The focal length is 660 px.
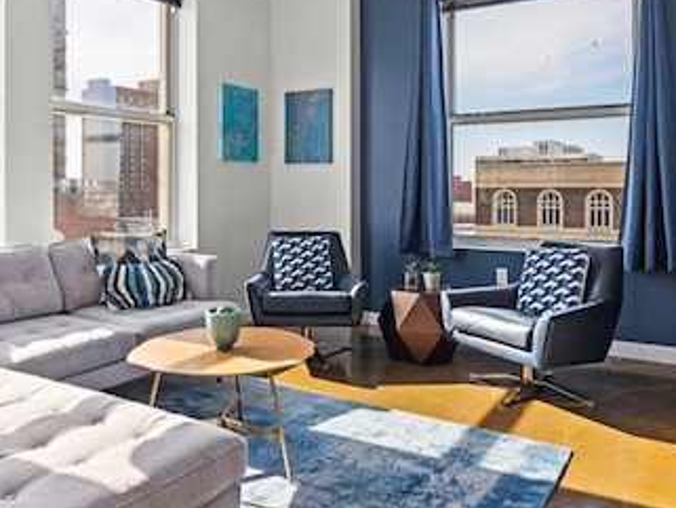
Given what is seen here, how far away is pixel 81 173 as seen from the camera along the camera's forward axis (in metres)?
4.05

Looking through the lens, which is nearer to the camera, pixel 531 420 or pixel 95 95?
pixel 531 420

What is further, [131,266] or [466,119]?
[466,119]

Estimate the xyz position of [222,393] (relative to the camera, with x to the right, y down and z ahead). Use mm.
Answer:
(-608, 709, 3531)

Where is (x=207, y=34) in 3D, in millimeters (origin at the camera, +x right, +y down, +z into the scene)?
(-964, -1619, 4703)

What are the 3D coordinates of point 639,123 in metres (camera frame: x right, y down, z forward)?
(1.83, -0.81, 4.03)

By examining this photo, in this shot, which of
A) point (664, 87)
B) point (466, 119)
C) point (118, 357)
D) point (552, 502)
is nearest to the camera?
point (552, 502)

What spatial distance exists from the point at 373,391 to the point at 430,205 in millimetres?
1609

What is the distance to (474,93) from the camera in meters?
4.75

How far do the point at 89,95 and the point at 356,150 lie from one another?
78.4 inches

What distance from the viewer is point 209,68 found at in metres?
4.76

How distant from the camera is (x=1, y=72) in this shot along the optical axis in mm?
3431

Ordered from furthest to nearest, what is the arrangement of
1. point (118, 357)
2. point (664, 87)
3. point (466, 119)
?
point (466, 119)
point (664, 87)
point (118, 357)

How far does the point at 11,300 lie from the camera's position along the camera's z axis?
325 cm

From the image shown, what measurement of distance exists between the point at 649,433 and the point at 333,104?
3.08 m

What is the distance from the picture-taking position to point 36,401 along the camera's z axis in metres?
2.10

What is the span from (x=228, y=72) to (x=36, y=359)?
2840 millimetres

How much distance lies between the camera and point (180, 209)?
478 centimetres

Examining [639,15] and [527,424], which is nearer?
[527,424]

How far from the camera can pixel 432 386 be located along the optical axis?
3730mm

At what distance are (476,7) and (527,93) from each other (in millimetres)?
739

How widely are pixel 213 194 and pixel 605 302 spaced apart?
2.76 m

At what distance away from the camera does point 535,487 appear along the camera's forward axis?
2550mm
